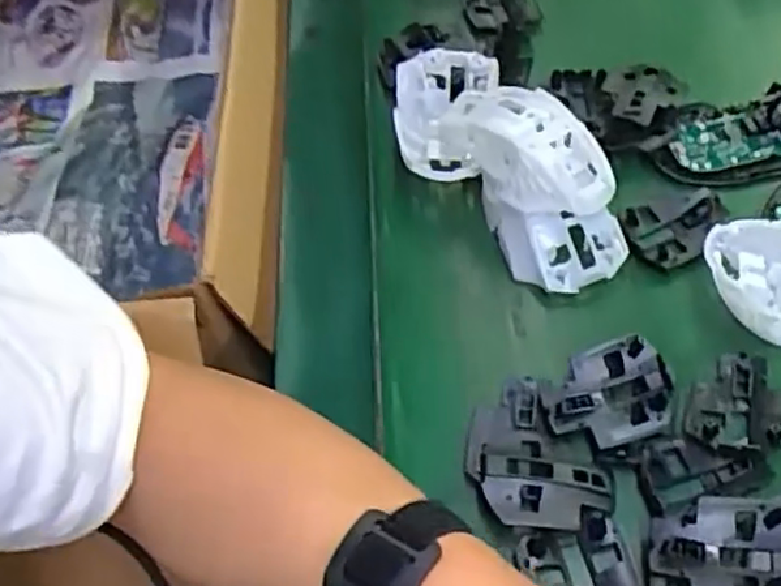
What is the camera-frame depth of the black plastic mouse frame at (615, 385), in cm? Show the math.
Edges: (546, 417), (670, 374)
True size across the line of sight ≈ 6.8 cm
Size in the image = √((670 - 546)² + (417 - 374)²) = 131 px
Focal length ≈ 860 px
Distance = focal length × true size / size in the image = 860 × 6.8 / 131 = 44.6 cm
